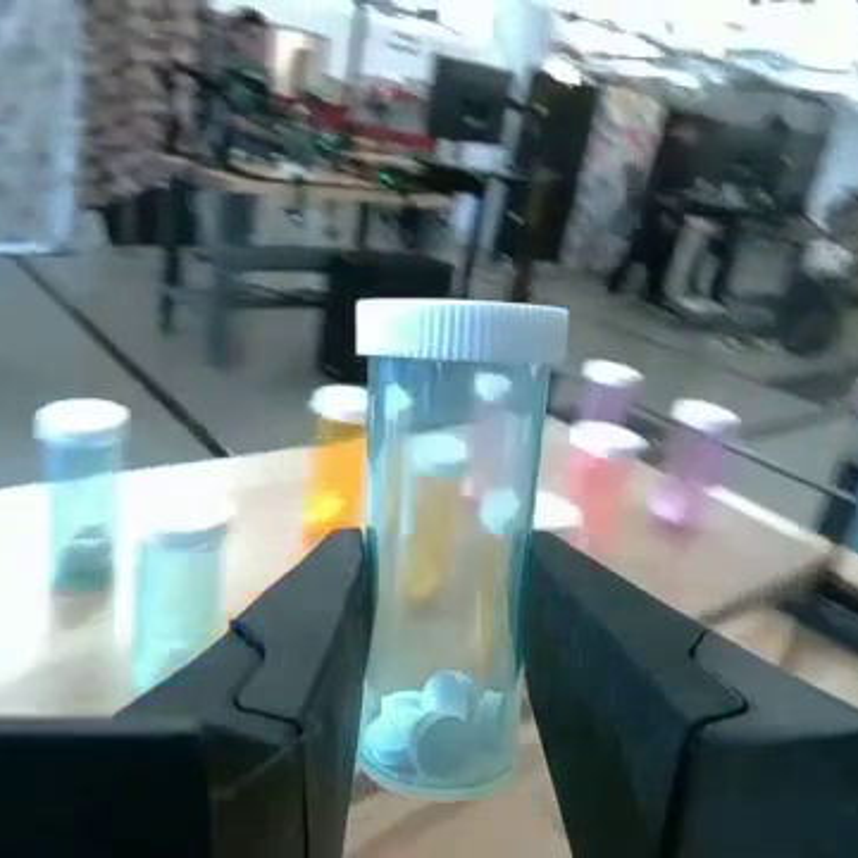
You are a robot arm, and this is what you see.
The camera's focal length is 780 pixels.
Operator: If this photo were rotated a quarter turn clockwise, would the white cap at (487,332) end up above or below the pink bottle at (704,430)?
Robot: above
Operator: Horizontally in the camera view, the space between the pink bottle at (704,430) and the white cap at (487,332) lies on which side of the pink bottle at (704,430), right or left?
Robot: left
